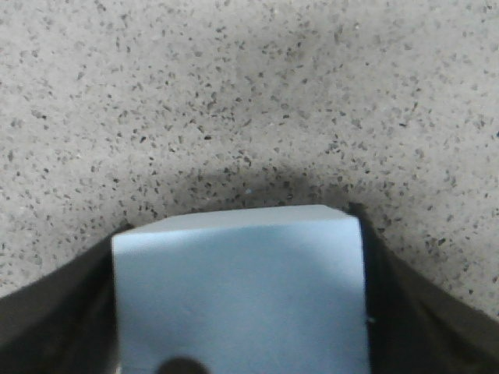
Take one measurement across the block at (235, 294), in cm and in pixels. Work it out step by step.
Physical span ≈ 5.8 cm
Opposite edges: (115, 300), (365, 288)
Span in pixels = √((365 − 115)² + (300 − 288)²) = 250 px
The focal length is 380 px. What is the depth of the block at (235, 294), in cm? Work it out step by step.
Distance = focal length × physical span / span in pixels = 380 × 5.8 / 250 = 8.8 cm
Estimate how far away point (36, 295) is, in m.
0.074
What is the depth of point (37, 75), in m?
0.154
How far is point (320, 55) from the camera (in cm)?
15.1
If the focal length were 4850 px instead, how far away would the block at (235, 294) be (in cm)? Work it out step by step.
Distance = focal length × physical span / span in pixels = 4850 × 5.8 / 250 = 112.5 cm
